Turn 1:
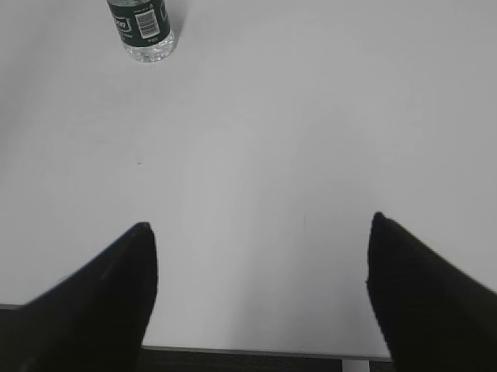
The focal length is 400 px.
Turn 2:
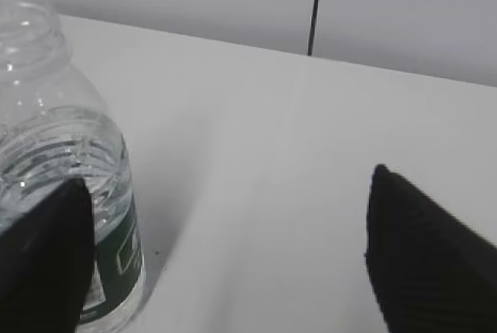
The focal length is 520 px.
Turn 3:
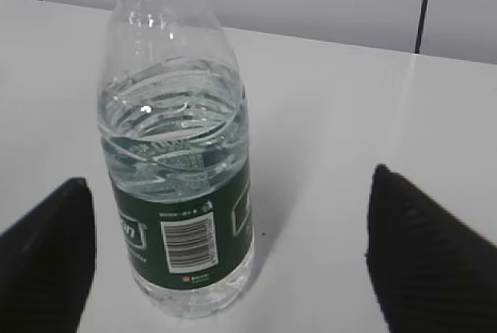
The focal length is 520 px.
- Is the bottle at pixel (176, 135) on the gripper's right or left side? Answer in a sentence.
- To line up with the bottle at pixel (176, 135), the gripper must shift left.
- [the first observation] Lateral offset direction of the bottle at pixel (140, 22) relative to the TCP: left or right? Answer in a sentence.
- The lateral correction needed for the bottle at pixel (140, 22) is to the left.
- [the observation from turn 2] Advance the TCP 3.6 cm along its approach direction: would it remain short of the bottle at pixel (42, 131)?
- Yes.
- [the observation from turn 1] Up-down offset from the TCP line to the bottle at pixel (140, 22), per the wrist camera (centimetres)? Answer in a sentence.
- In the eye-in-hand camera, the up/down gap between the gripper's aim and the bottle at pixel (140, 22) is 2.6 cm up.
